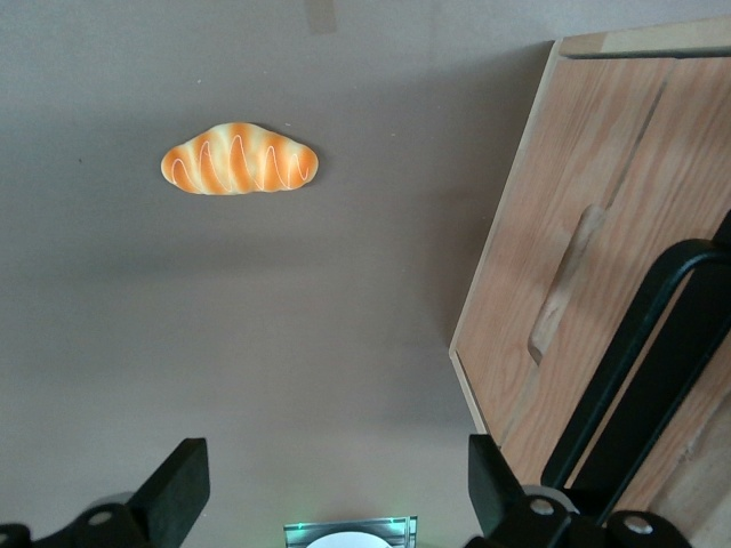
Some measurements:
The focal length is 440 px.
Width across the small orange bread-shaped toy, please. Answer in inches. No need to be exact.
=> 2
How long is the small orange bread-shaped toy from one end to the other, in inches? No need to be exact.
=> 5
